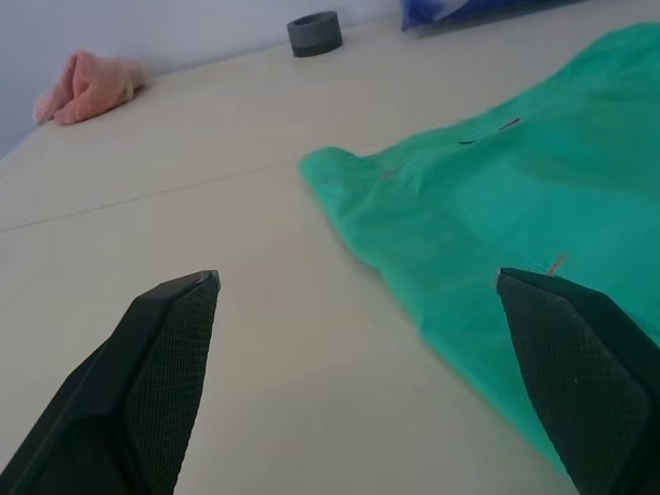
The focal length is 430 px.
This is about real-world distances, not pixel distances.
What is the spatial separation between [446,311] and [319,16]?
1.626 feet

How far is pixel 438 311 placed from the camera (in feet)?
0.505

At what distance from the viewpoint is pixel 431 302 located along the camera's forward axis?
0.519ft

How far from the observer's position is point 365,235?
19.9cm

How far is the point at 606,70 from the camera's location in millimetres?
288

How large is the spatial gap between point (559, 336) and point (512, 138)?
184 mm

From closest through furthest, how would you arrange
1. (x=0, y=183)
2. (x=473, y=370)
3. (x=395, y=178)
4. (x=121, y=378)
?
(x=121, y=378)
(x=473, y=370)
(x=395, y=178)
(x=0, y=183)

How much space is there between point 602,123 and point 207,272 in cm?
23.5

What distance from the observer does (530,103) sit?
0.270 m

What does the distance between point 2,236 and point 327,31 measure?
1.303 ft

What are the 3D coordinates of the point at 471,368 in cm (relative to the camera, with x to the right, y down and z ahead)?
(4.5, 3.9, 13.5)

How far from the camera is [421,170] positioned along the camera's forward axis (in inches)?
8.95

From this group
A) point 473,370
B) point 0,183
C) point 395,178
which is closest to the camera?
point 473,370

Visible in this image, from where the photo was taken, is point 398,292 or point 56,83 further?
point 56,83

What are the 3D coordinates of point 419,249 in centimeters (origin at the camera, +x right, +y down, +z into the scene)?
(3.9, 0.1, 18.6)

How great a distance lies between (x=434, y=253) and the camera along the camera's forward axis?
0.182 metres

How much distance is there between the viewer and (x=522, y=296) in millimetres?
90

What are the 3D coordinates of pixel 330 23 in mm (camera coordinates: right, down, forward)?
(1, -270, 503)

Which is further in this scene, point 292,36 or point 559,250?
point 292,36

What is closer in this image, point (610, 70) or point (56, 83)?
point (610, 70)

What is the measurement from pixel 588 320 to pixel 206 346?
0.246 ft

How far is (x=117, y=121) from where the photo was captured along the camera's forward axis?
0.484 m
